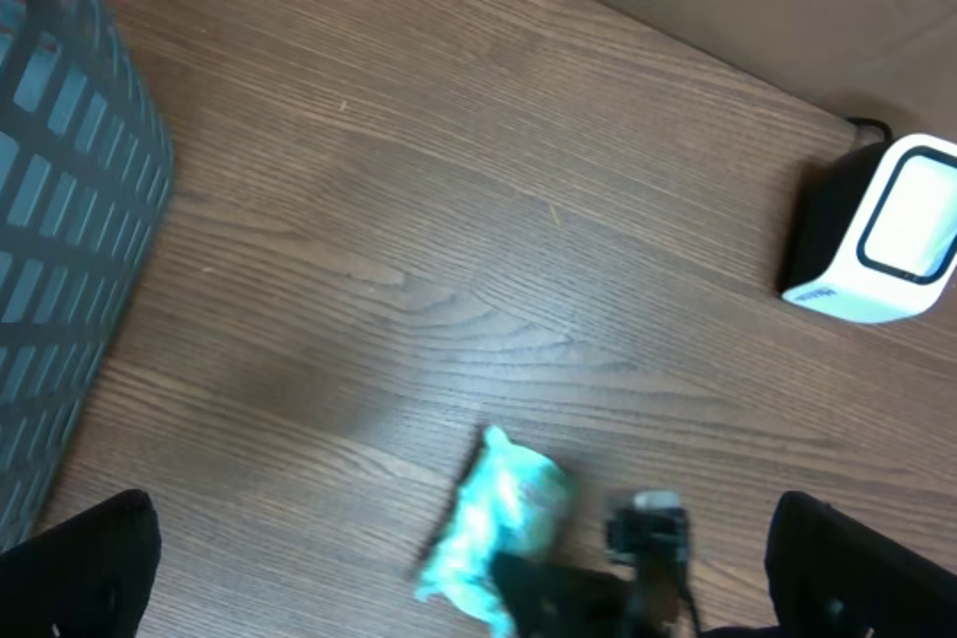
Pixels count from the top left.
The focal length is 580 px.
Prompt: How far to the left or right of where the gripper is pointing is the mint-green pouch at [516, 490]? Give it in millimetres. Tell me briefly.
Response: Roughly 42 millimetres to the right for the mint-green pouch.

Prompt: Project the fingertip-to-mint-green pouch vector onto the approach axis: how long is it? Give it in millimetres. Tell me briefly.
Response: I'd say 234 millimetres.

